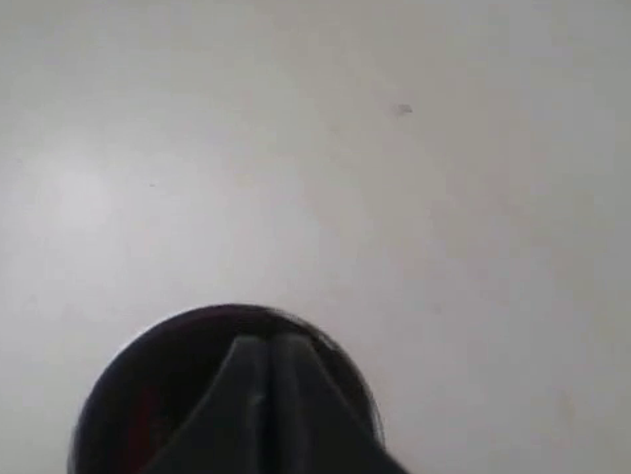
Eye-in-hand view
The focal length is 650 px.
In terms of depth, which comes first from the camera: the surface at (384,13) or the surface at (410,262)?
surface at (410,262)
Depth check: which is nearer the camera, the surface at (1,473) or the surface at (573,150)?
surface at (1,473)
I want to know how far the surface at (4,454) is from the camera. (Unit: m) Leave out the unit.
0.206
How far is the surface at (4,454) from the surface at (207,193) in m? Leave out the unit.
0.118
